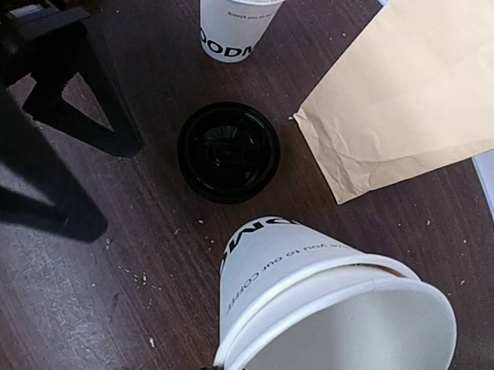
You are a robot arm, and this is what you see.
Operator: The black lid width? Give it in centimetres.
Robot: 8.8 cm
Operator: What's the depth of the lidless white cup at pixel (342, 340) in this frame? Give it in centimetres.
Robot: 13.6 cm
